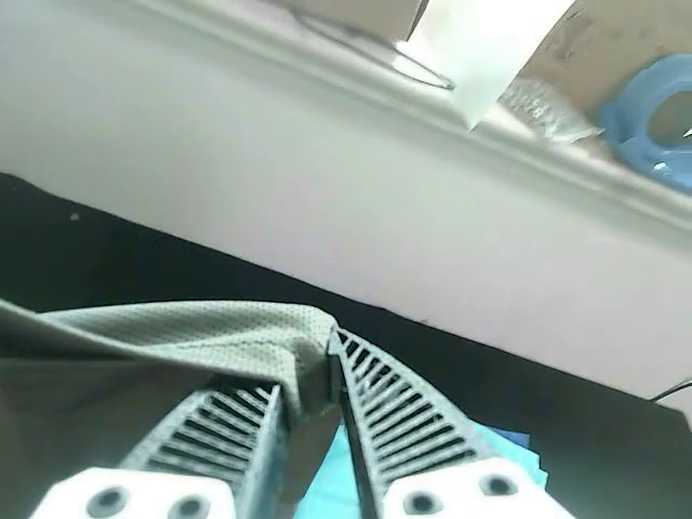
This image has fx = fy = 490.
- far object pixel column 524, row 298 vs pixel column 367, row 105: pixel column 524, row 298
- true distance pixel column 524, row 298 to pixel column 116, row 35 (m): 0.437
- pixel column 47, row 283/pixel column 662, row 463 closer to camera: pixel column 47, row 283
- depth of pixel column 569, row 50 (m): 0.368
